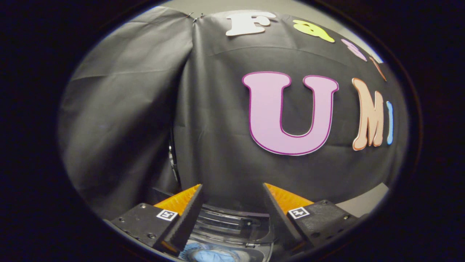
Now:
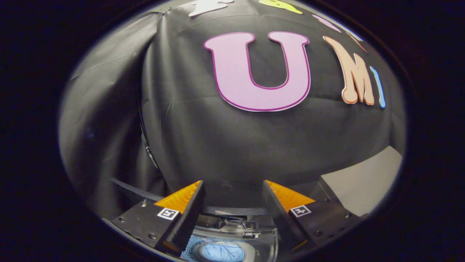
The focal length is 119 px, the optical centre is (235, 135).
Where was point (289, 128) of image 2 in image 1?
[301, 167]
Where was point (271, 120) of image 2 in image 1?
[290, 160]
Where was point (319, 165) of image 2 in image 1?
[318, 193]
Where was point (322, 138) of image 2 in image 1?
[324, 174]
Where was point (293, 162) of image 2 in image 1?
[299, 190]
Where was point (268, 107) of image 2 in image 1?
[290, 151]
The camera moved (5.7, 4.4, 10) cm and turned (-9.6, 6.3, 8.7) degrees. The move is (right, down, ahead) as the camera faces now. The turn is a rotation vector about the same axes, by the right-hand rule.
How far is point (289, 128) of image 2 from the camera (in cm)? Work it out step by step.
Match in image 1: (301, 167)
Lens distortion: too large to triangulate
Depth ≈ 24.7 cm
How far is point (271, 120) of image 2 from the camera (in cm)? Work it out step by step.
Match in image 1: (290, 160)
Lens distortion: too large to triangulate
Depth ≈ 24.8 cm
